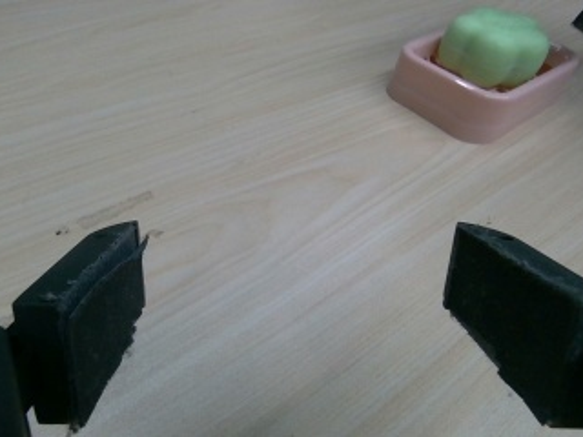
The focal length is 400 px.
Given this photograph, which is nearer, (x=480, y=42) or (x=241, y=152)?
(x=241, y=152)

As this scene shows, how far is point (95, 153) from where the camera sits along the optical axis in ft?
0.727

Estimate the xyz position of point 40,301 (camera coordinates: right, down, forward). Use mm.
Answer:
(-41, 14, 62)

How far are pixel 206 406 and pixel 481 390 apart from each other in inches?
4.33

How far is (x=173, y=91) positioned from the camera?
10.59 inches

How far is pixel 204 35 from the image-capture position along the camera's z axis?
326 mm

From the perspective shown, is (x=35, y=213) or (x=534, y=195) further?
(x=534, y=195)

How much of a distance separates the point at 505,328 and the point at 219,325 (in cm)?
11.5

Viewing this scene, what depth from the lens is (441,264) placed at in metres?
0.204

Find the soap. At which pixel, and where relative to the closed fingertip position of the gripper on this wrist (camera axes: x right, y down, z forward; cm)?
(494, 44), offset (13.0, -12.0, 15.1)

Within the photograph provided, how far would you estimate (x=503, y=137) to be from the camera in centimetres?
28.4

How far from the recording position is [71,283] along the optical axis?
0.067 metres

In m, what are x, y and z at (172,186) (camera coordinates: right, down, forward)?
(-0.066, -0.017, 0.213)

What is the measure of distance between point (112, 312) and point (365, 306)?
12.7cm

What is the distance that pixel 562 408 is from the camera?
0.070m

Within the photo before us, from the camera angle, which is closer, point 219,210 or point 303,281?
point 303,281

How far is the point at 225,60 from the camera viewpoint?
0.304 m

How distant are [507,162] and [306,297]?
0.564ft
